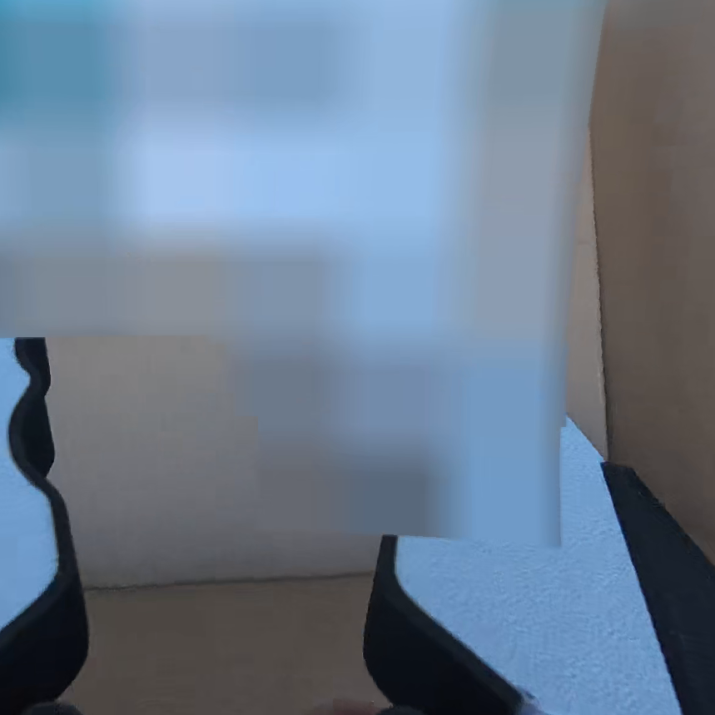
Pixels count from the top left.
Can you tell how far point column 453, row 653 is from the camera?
About 6.8 cm.

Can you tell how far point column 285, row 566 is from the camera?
About 37.5 cm.

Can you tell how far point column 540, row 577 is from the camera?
About 7.8 cm.

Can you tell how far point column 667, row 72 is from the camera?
About 33.0 cm.

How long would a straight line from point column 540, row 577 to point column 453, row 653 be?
About 1.5 cm.

